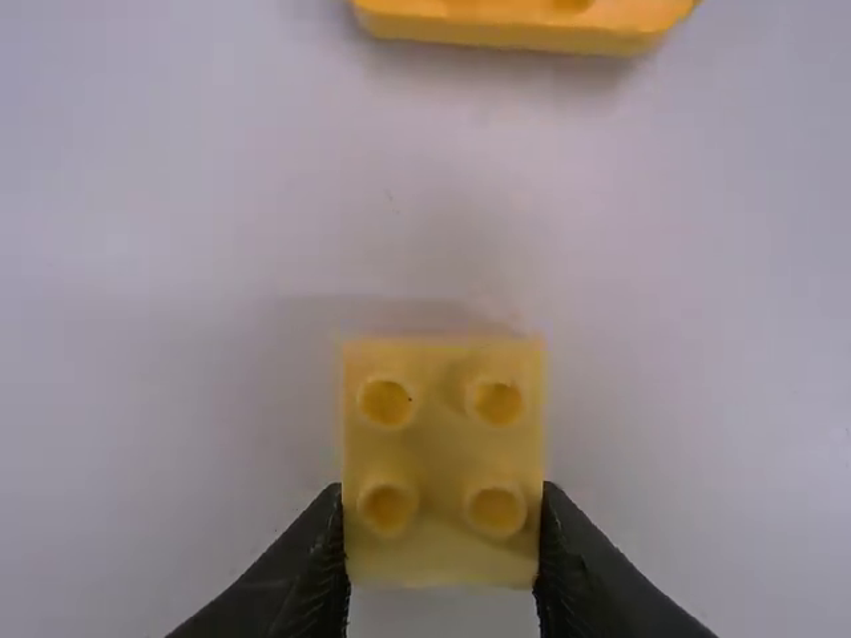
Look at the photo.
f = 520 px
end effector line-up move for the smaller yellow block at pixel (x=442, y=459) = 0.0 cm to the right / 1.9 cm up
